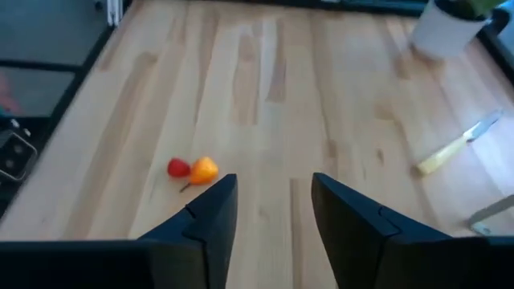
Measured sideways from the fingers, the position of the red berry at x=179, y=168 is 4.0 inches left.
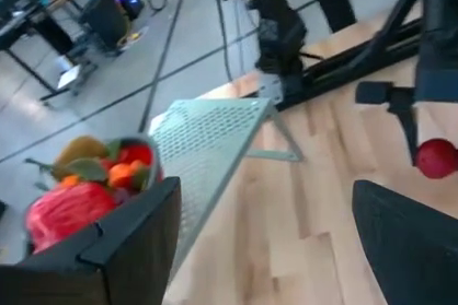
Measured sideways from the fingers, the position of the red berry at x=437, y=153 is 8.7 inches right.
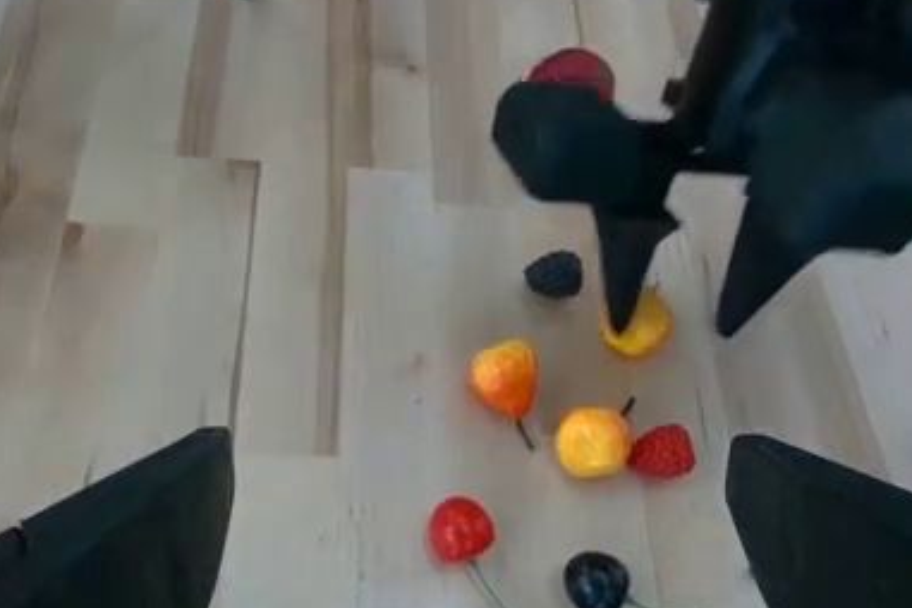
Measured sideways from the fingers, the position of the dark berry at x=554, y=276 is 2.1 inches right.
